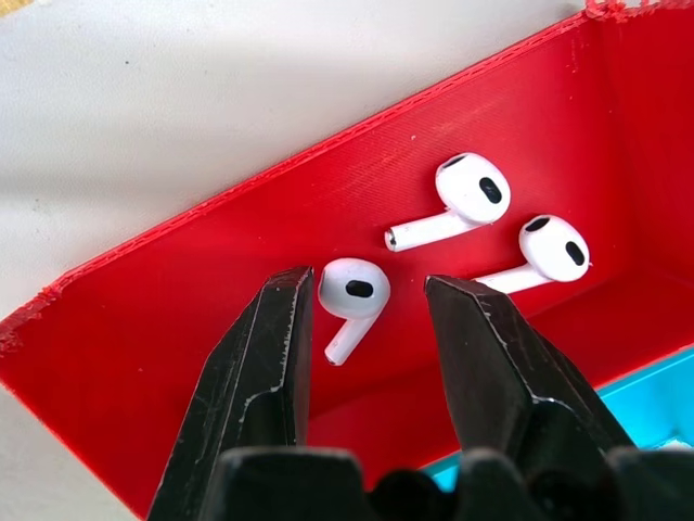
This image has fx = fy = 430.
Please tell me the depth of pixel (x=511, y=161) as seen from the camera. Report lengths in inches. 4.4 inches
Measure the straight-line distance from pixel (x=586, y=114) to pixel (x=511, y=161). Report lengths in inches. 0.9 inches
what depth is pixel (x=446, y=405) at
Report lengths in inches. 4.4 inches
